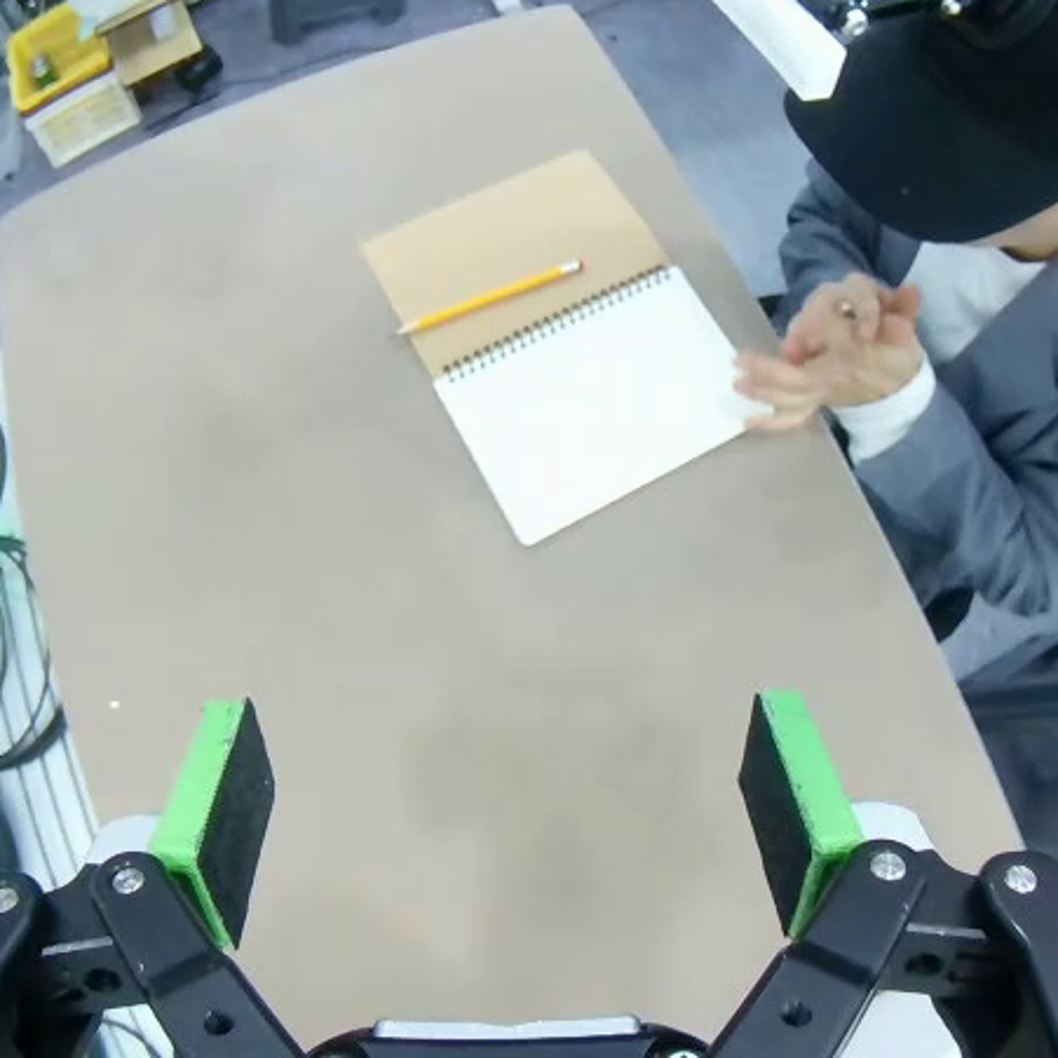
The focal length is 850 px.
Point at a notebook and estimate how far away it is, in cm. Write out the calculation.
Position in the image: (582, 388)
Edges: (441, 398), (680, 271)
Apparent size = √((680 − 441)² + (398 − 271)²) = 271 px
Physical size ≈ 20.6 cm
Distance from the camera = focal length × physical size / apparent size = 850 × 20.6 / 271 = 64.6 cm
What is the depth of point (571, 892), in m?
0.507
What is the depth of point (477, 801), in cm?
52.2
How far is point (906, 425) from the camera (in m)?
0.546
